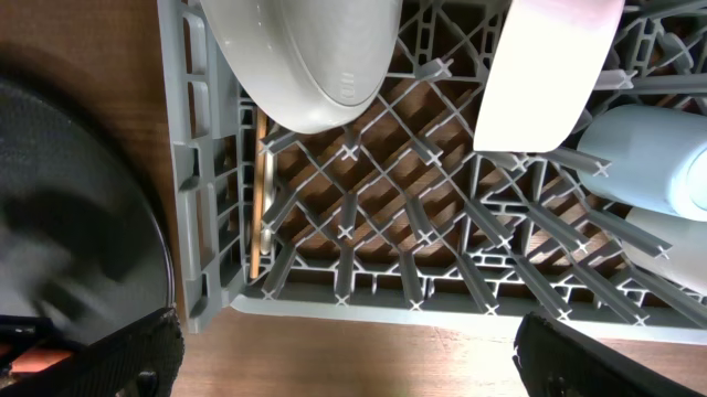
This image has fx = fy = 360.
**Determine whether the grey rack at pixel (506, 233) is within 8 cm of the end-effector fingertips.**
no

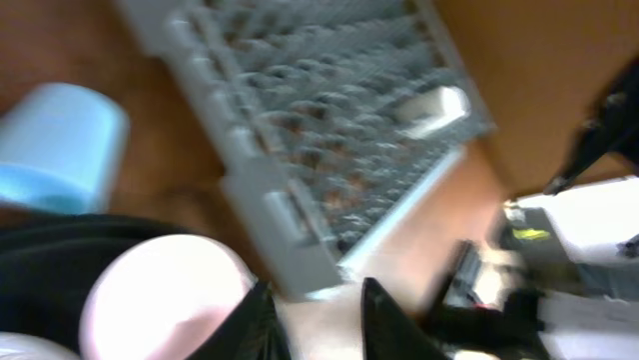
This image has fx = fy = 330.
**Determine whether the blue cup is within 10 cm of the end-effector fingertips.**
no

